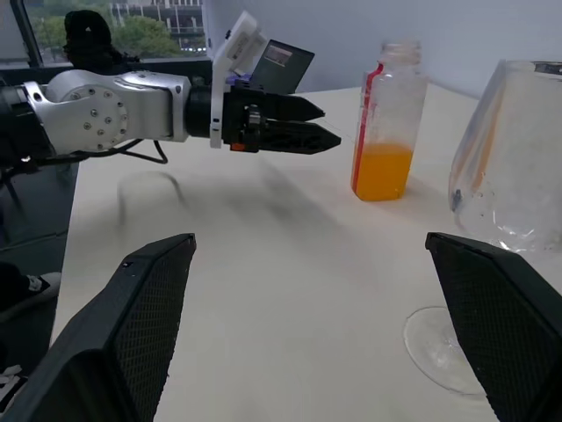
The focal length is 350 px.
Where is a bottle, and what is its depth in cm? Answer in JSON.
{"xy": [392, 97], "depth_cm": 32.2}
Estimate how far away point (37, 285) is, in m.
1.139
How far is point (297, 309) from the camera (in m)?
0.262
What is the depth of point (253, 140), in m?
0.328
